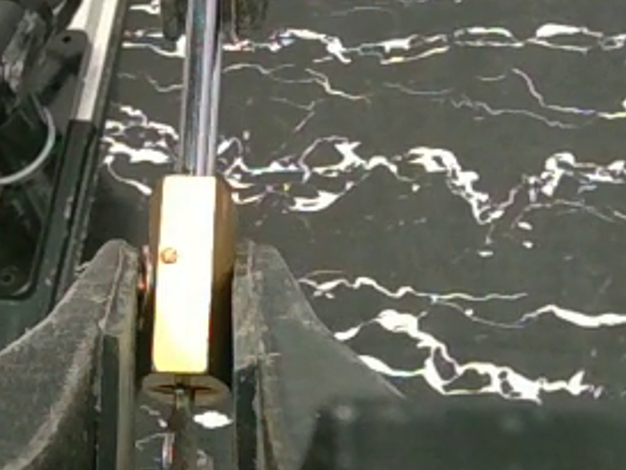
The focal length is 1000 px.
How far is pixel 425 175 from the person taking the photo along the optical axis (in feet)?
1.93

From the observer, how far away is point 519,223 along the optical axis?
569 mm

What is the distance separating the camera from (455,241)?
0.57 metres

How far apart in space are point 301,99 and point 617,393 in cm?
25.1

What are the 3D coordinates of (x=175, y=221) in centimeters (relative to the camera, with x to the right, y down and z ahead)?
(-1.9, -0.2, 13.2)

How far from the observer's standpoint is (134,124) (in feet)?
2.04

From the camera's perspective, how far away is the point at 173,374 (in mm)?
126

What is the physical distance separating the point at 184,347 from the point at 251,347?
0.087 ft

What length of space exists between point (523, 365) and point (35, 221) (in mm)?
288

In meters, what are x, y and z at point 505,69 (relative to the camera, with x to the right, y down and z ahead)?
(0.119, -0.104, 0.622)

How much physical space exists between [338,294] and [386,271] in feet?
0.10

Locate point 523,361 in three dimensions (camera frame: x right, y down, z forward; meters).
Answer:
(0.107, 0.064, 0.529)

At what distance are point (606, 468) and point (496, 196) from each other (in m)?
0.55

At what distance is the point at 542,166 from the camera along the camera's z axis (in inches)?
23.10

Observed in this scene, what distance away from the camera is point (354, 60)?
63.5 centimetres

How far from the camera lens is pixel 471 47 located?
24.95 inches

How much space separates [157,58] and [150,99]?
0.115 feet

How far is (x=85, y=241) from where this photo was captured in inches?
22.97
